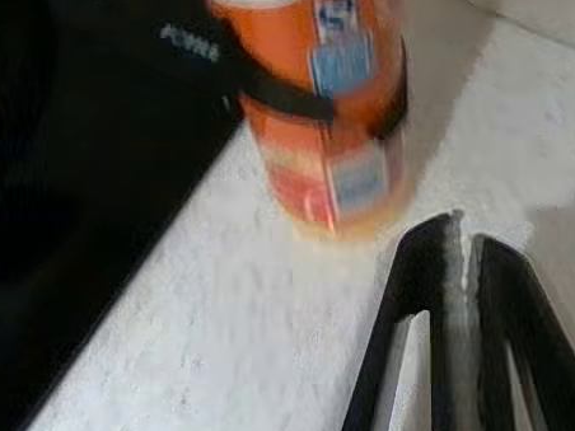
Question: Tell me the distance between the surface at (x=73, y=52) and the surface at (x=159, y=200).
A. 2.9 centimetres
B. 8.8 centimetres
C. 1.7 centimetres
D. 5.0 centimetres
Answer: B

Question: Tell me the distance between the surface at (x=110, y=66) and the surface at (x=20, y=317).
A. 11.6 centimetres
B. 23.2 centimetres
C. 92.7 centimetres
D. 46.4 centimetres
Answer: A

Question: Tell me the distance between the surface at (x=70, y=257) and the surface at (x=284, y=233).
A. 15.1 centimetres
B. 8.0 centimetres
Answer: B

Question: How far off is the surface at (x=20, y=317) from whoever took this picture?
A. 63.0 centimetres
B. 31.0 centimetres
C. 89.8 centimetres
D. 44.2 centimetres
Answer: B

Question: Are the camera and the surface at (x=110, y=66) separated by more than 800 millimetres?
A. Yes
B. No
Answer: B

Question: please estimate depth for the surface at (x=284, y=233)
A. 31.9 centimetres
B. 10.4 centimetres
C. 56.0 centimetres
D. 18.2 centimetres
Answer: A

